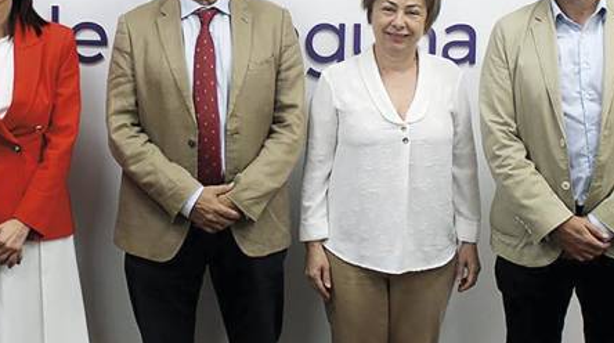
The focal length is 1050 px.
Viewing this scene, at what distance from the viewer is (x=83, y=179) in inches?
148

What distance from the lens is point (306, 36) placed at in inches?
150

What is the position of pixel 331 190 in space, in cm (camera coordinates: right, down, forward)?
(7, 6, 332)

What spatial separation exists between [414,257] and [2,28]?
145cm

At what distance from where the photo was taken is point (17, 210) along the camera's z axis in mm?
3140

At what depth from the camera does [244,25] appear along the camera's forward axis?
335cm

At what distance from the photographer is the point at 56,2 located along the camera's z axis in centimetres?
369

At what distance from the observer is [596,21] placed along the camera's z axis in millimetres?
3307

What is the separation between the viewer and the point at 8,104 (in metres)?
3.11

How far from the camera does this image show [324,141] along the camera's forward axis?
3.31 m

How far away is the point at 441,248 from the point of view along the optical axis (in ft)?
10.8

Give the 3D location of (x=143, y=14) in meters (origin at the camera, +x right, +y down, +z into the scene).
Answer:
(-0.53, -0.51, 3.34)

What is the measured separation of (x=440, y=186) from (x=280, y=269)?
1.87ft

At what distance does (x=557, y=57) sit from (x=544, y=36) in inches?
3.0

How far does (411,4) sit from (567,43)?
19.3 inches

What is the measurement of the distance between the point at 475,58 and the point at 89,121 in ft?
4.62

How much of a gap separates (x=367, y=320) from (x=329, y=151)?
53 cm

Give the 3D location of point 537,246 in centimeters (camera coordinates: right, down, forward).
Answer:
(69, 23, 329)
